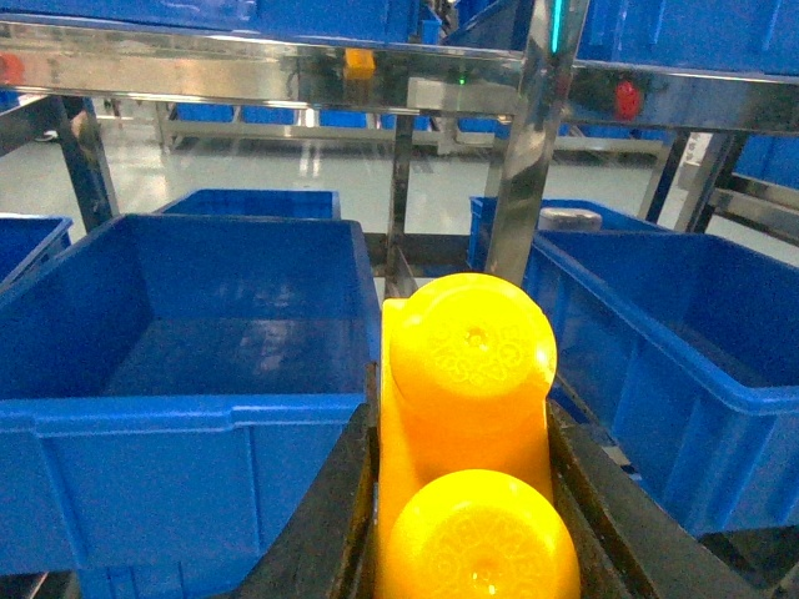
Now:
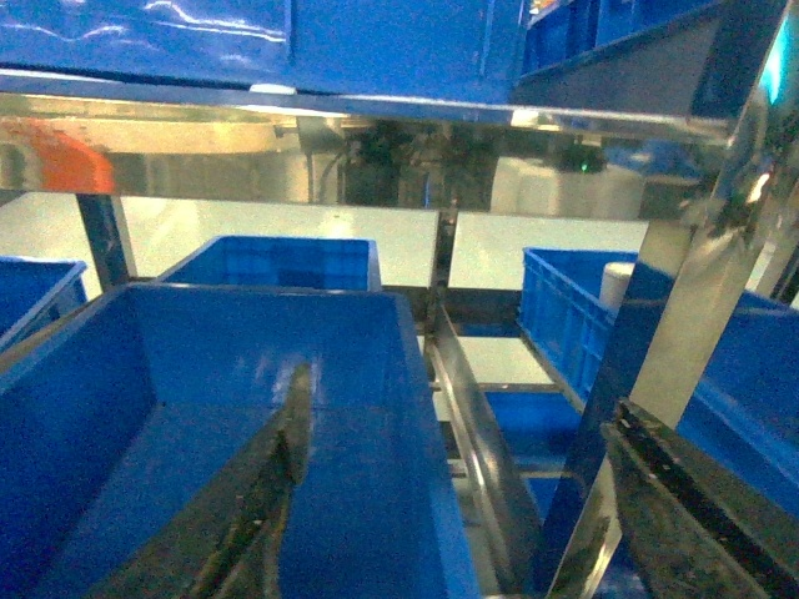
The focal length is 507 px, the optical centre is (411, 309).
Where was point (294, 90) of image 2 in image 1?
[259, 32]
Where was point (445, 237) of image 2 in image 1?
[398, 189]
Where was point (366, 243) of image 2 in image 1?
[330, 194]
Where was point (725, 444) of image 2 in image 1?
[596, 314]
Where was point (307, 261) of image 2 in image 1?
[278, 211]
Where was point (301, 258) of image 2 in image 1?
[272, 209]
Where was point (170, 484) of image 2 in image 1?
[171, 369]
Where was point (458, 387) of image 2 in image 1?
hidden
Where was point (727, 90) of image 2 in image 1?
[525, 31]
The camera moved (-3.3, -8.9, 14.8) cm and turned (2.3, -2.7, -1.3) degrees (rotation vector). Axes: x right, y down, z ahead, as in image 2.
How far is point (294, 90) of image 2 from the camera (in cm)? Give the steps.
Same point in image 1: (259, 32)
Lens distortion: small
Without the rotation = (259, 32) rotated by (-2.3, 2.7, 1.3) degrees = (293, 58)
Parallax in y = 58 - 90 = -32 px
Pixels from centre = 58 - 309 = -251 px
Depth = (focal length * move down - pixels from centre * move ahead) / parallax = (507 * (-8.9) - (-251) * 14.8) / (-32) = (-4512.3 - (-3714.8)) / (-32) = -797.5 / (-32) = 24.9 cm
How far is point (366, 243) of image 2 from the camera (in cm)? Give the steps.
Same point in image 1: (330, 194)
Lens distortion: small
Without the rotation = (330, 194) rotated by (-2.3, 2.7, 1.3) degrees = (357, 214)
Parallax in y = 214 - 243 = -29 px
Pixels from centre = 214 - 309 = -95 px
Depth = (focal length * move down - pixels from centre * move ahead) / parallax = (507 * (-8.9) - (-95) * 14.8) / (-29) = (-4512.3 - (-1406)) / (-29) = -3106.3 / (-29) = 107.1 cm
